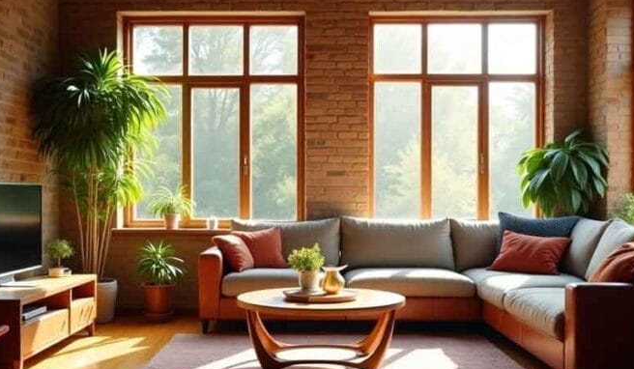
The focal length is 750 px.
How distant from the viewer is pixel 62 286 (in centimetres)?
512

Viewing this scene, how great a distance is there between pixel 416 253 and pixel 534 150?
144 centimetres

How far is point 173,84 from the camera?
7.13 metres

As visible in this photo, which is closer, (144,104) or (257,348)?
(257,348)

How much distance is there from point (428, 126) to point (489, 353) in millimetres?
2653

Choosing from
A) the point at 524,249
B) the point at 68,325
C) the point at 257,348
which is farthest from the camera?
the point at 524,249

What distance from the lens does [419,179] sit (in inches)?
284

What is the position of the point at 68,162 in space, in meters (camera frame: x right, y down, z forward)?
(-2.07, -0.18, 6.09)

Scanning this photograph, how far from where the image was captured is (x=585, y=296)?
4047 millimetres

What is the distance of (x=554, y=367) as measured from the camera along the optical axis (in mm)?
4348

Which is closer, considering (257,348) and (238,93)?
(257,348)

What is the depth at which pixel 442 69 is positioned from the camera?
7.27 m

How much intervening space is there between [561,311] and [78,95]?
13.2 feet

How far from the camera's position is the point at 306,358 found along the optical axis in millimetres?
4686

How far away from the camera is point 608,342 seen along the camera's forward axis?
4.04 m

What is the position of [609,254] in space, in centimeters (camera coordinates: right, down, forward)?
(190, 46, 500)

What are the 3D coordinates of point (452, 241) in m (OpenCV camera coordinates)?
(1.21, 0.52, 6.77)

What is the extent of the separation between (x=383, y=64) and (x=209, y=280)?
2790 mm

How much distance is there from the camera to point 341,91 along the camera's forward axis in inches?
276

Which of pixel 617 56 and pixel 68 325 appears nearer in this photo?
pixel 68 325

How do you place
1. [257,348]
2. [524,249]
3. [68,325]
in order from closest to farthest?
[257,348]
[68,325]
[524,249]

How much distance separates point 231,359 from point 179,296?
219 centimetres

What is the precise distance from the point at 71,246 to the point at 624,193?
4936 mm
